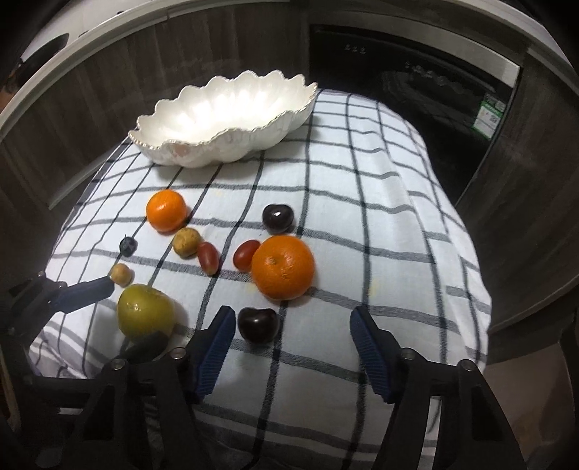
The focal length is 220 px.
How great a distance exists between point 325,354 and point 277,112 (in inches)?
14.04

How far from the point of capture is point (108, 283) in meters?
0.13

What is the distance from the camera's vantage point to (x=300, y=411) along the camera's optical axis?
11.9cm

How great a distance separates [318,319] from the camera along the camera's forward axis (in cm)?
15.6

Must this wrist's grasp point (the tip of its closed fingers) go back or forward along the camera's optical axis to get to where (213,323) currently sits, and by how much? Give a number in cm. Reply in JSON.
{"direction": "back", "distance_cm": 2.9}

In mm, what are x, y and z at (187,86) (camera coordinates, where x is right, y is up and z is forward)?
(-202, 314, 311)

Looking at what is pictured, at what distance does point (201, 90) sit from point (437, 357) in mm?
516

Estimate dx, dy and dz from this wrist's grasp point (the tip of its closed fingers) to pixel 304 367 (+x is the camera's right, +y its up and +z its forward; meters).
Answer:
(0.007, -0.044, 0.008)

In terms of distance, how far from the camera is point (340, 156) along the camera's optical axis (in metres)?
0.26

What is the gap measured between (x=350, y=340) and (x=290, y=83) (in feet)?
1.28

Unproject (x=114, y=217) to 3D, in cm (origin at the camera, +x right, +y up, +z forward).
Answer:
(-23.6, 4.2, 22.5)

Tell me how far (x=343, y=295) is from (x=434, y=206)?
14.5cm

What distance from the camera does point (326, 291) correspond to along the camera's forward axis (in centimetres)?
16.8

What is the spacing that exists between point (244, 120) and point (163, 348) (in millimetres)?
354

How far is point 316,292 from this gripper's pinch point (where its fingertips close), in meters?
0.04

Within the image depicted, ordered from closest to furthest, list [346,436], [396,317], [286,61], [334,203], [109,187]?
[346,436], [396,317], [334,203], [109,187], [286,61]

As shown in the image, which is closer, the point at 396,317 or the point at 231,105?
the point at 396,317

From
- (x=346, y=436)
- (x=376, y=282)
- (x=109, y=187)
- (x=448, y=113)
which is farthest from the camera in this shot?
(x=448, y=113)

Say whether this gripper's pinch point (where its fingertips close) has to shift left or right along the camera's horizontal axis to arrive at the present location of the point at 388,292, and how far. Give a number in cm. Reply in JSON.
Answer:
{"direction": "right", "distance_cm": 7.4}

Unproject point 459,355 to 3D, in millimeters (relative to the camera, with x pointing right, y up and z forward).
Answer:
(117, -75, 110)

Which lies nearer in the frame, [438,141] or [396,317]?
[396,317]

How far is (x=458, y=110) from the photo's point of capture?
0.953 ft

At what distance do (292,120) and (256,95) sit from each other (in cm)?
19.9

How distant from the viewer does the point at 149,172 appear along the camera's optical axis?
270 millimetres

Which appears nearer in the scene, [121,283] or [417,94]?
[121,283]

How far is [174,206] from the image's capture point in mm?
192

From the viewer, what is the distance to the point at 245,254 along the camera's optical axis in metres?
0.17
